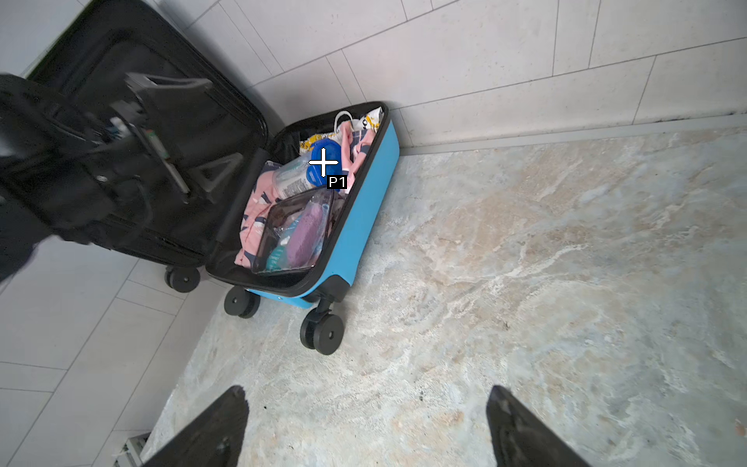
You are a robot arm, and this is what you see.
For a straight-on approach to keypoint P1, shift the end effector 0.06 meters to the left and 0.01 meters up.
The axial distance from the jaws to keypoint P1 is 0.41 meters.
